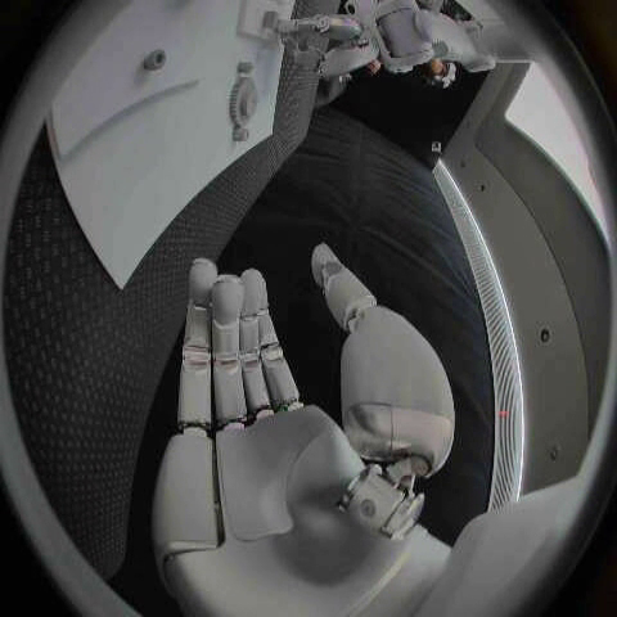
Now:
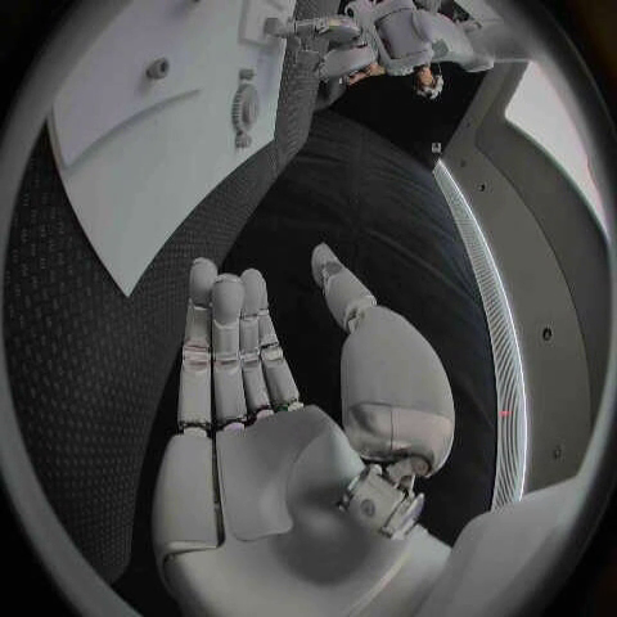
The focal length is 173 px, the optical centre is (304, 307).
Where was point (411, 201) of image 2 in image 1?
[411, 200]
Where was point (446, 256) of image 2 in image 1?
[446, 256]
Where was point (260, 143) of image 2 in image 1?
[258, 137]
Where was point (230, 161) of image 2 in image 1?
[228, 154]
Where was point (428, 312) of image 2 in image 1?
[427, 312]
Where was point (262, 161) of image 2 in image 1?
[261, 156]
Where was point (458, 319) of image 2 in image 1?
[457, 319]
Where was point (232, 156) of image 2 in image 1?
[229, 149]
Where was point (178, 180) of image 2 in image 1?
[173, 172]
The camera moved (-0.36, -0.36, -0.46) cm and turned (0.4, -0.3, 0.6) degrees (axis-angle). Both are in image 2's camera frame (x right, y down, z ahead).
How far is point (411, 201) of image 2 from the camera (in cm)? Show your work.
In image 1: (411, 200)
Lens distortion: too large to triangulate
Depth ≈ 148.7 cm
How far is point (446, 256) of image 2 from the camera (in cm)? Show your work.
In image 1: (446, 256)
Lens distortion: too large to triangulate
Depth ≈ 125.3 cm
